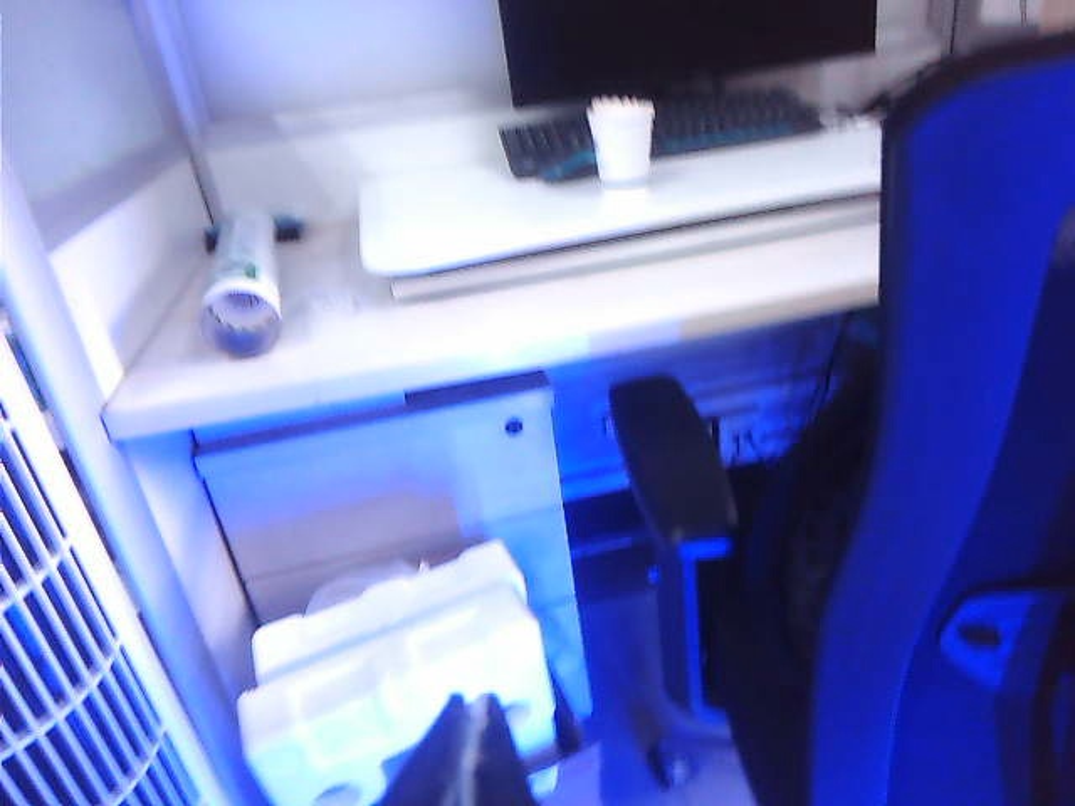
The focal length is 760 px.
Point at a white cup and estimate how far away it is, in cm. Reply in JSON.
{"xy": [622, 121], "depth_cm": 87.8}
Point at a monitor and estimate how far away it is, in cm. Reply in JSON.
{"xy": [573, 49], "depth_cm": 104.7}
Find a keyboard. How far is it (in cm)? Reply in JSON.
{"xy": [550, 150], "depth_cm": 104.7}
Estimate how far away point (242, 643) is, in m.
0.854
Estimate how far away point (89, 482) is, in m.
0.591
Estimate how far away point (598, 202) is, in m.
0.892
